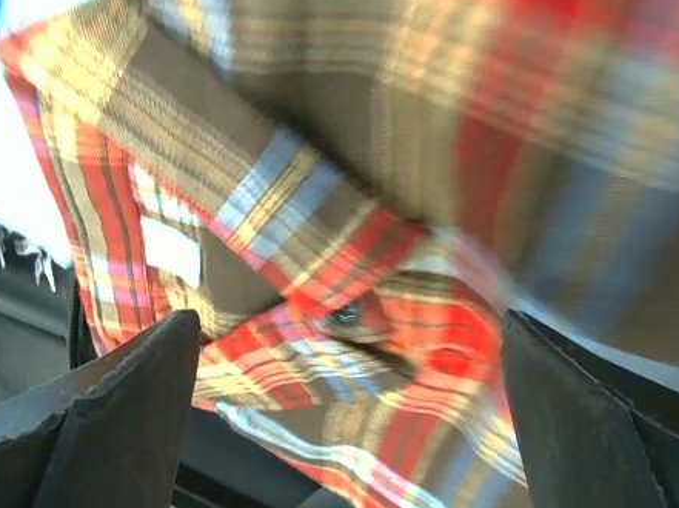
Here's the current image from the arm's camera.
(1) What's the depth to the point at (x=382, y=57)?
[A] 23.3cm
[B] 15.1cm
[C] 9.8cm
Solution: [B] 15.1cm
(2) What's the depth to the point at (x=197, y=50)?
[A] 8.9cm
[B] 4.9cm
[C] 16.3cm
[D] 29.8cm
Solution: [C] 16.3cm
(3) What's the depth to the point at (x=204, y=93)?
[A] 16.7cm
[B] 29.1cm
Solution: [A] 16.7cm
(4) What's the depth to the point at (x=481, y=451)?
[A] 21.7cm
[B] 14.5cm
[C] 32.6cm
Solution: [A] 21.7cm
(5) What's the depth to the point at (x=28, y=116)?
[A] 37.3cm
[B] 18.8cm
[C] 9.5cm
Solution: [B] 18.8cm
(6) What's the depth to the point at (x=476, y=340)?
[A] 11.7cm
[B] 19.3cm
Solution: [B] 19.3cm
